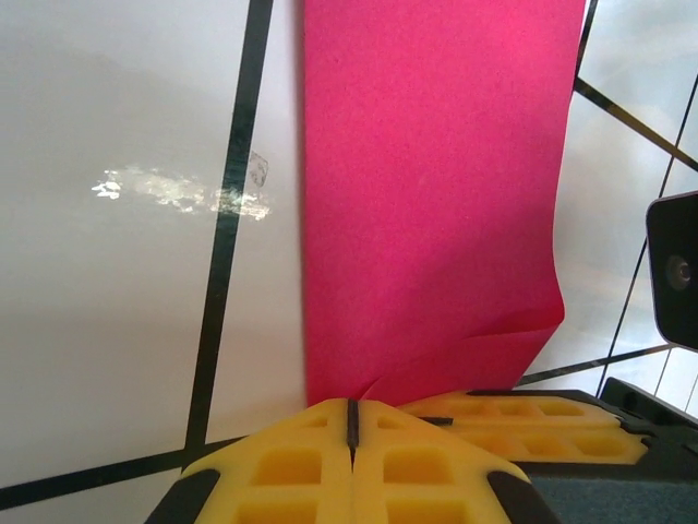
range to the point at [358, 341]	4.0 inches
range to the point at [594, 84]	5.4 inches
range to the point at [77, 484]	2.8 inches
